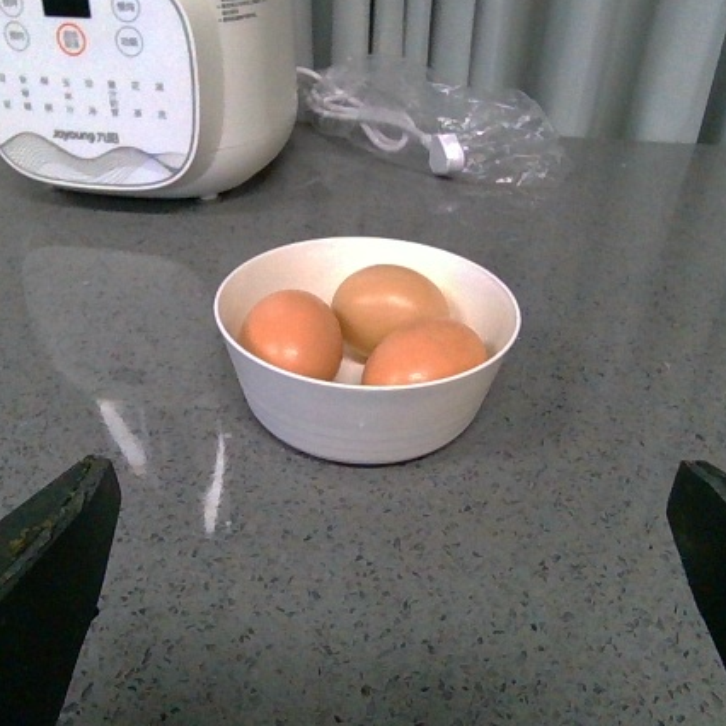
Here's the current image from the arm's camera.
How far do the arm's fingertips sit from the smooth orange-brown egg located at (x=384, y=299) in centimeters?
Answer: 18.3
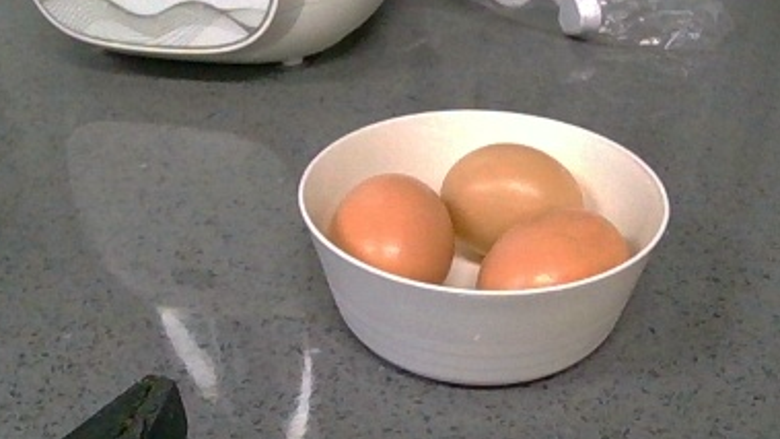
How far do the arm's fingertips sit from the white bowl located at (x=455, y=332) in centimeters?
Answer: 12.7
